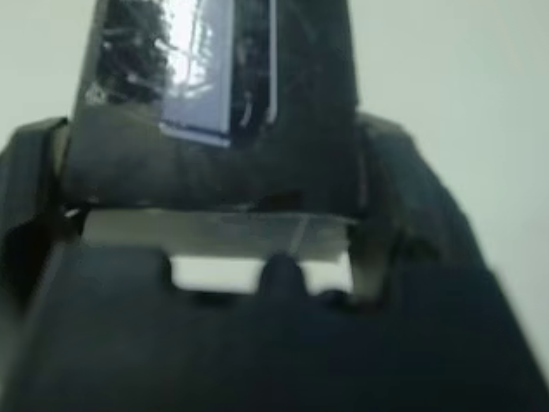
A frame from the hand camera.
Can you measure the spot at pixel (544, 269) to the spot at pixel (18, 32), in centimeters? about 50.3 cm
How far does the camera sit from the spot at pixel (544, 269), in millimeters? about 220 mm
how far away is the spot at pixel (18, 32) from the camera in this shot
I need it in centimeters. about 49.2 cm
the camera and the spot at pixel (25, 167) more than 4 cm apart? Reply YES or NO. YES
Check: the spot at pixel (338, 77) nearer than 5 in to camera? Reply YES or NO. YES
